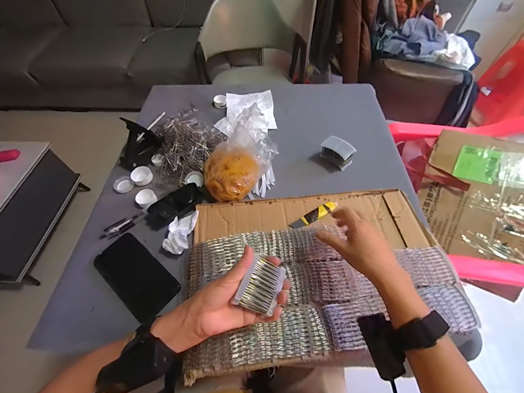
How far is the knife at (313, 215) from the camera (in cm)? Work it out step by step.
Opposite edges: (291, 228), (337, 202)
True size across the view ≈ 10.6 cm
Apparent size = √((337 - 291)² + (228 - 202)²) = 53 px
Focal length ≈ 240 px
Distance = focal length · true size / apparent size = 240 · 10.6 / 53 = 48.0 cm
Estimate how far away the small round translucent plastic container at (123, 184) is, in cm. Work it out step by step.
Opposite edges: (112, 184), (134, 184)
True size across the view ≈ 5.0 cm
Apparent size = 134 - 112 = 22 px
Distance = focal length · true size / apparent size = 240 · 5.0 / 22 = 54.5 cm
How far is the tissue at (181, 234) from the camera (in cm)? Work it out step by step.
Opposite edges: (193, 211), (179, 254)
True size across the view ≈ 8.6 cm
Apparent size = √((193 - 179)² + (254 - 211)²) = 45 px
Distance = focal length · true size / apparent size = 240 · 8.6 / 45 = 45.9 cm
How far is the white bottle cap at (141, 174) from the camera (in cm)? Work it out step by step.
Opposite edges: (129, 176), (153, 176)
True size across the view ≈ 5.3 cm
Apparent size = 153 - 129 = 24 px
Distance = focal length · true size / apparent size = 240 · 5.3 / 24 = 53.0 cm
